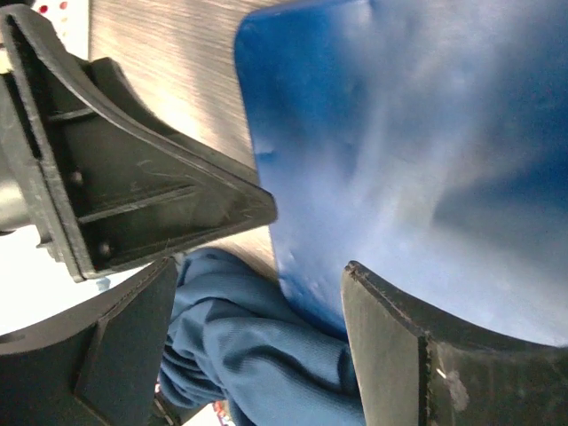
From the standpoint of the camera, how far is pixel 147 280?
11.1cm

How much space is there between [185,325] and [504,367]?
0.313 meters

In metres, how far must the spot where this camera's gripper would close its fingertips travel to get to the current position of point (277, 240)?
0.090

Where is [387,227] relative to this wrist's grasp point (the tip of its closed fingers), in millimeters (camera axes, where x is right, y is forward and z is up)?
(58, 30, 13)

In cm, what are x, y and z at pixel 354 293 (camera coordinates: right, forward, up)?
(2.2, 12.2, -2.5)

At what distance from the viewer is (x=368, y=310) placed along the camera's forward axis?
107mm

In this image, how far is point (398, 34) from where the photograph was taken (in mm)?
135

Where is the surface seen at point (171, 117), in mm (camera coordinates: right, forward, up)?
(-85, 287, 72)

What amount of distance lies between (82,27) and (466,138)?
32.2cm

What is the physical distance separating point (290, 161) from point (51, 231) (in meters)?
0.111

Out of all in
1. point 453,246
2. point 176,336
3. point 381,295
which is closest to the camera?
point 381,295

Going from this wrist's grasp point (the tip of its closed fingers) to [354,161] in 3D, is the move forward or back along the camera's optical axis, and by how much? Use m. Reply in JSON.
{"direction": "forward", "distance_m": 0.023}

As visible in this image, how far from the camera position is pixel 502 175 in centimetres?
13.1

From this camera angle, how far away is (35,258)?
1.950 feet

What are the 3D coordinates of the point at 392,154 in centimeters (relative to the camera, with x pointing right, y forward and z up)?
(4.4, 15.9, 2.4)

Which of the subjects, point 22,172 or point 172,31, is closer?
point 22,172

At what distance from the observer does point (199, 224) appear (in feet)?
0.520

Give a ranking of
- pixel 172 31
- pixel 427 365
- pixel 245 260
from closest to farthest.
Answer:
pixel 427 365, pixel 172 31, pixel 245 260

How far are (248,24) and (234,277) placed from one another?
0.562 feet

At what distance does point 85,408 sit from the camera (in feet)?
0.231

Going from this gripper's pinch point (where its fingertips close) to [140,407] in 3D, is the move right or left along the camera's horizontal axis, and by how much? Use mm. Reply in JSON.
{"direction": "left", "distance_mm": 28}

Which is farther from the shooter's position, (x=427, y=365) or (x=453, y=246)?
(x=453, y=246)

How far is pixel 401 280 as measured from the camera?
0.612 feet

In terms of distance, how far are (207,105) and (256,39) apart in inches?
3.10

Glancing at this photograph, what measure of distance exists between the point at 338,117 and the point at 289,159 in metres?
0.041

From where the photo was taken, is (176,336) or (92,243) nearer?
(92,243)

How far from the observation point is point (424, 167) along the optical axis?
0.151 metres
